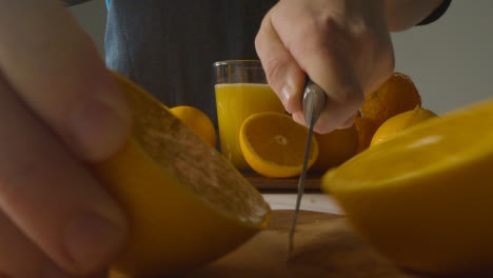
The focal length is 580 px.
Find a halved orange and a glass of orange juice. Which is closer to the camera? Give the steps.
Halved orange: at (275, 144), depth ≈ 55.3 cm
Glass of orange juice: at (240, 102), depth ≈ 61.1 cm
Comparison: 55.3 < 61.1
Closer to the camera: halved orange
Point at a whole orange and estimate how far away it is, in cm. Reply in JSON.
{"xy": [400, 123], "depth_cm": 51.4}
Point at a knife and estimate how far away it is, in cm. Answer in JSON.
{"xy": [311, 120], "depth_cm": 41.0}
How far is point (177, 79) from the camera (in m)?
0.738
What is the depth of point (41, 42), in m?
0.264
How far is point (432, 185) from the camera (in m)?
0.281
